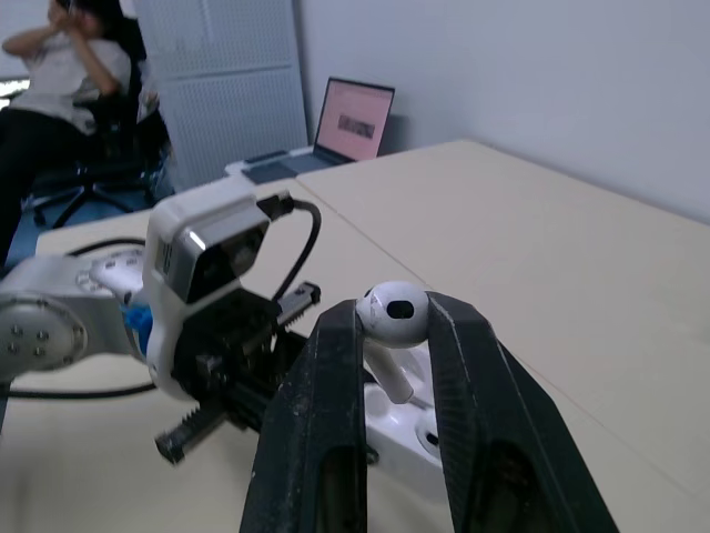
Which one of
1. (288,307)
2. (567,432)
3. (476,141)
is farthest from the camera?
(476,141)

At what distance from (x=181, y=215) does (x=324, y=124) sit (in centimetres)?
110.3

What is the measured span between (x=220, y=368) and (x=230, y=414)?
26mm

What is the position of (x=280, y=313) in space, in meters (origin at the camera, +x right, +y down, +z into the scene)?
(-0.040, 0.024, 0.225)

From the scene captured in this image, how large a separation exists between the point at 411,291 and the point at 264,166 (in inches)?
45.61

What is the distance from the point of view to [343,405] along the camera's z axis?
6.4cm

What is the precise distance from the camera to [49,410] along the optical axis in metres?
0.336

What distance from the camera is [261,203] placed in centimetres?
19.7

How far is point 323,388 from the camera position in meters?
0.067

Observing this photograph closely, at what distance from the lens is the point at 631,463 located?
28.8 cm

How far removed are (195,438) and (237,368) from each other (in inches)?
1.35

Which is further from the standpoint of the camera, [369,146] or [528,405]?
[369,146]

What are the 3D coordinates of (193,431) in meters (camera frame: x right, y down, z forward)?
(-0.072, 0.072, 0.188)

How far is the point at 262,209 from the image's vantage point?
195 mm

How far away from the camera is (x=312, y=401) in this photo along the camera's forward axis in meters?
0.065

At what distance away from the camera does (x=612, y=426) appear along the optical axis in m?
0.312

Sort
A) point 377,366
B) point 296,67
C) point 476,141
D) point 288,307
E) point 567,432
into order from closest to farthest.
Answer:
point 567,432 → point 377,366 → point 288,307 → point 476,141 → point 296,67

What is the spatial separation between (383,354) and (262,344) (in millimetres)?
112

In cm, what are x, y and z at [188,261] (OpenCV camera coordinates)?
(-6.7, -0.3, 17.0)

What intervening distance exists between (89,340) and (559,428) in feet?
0.856

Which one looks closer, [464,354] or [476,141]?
[464,354]

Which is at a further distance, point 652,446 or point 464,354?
point 652,446

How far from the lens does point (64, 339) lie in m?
0.238
